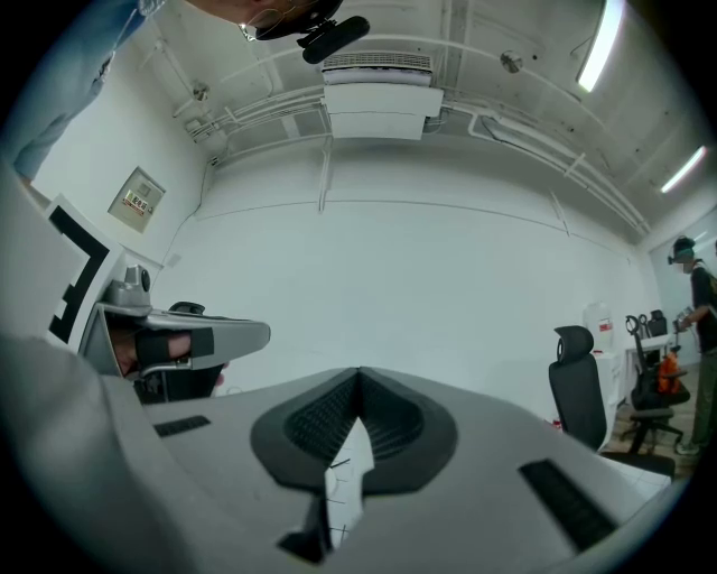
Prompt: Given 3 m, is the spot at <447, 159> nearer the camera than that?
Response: Yes.

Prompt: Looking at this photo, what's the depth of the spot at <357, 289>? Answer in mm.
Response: Roughly 1070 mm.

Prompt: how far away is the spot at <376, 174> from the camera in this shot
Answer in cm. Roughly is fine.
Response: Roughly 143 cm.

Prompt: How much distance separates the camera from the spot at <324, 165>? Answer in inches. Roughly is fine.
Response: Roughly 60 in.

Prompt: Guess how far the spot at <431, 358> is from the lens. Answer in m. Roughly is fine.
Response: Roughly 0.87 m.

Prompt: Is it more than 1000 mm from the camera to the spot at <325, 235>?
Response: Yes.

